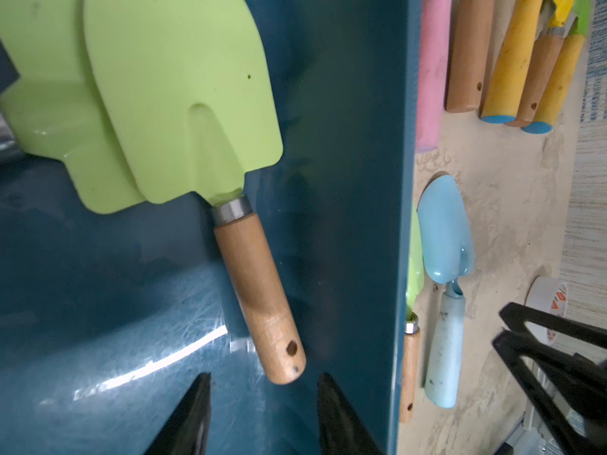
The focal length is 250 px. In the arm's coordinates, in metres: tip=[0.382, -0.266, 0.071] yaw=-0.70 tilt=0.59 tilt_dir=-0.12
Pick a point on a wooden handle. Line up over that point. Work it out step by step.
Wooden handle: at (258, 296)
Spot straight below the gripper: (223, 307)
Gap right in the picture ≈ 0.011 m
Gap up in the picture ≈ 0.012 m
Picture right, in the arm's axes = (cos(yaw), sin(yaw)) = (cos(-0.70), sin(-0.70)) = (0.765, -0.644)
Picture up, in the arm's axes = (-sin(yaw), cos(yaw)) = (0.644, 0.765)
Move = gap right × picture right + gap up × picture up = 0.011 × (0.765, -0.644) + 0.012 × (0.644, 0.765) = (0.016, 0.002) m
New position = tip + move = (0.382, -0.266) + (0.016, 0.002) = (0.398, -0.264) m
Distance to move = √(0.016² + 0.002²) = 0.016 m
Already lined up (within 0.02 m)? 0.016 < 0.02, so yes
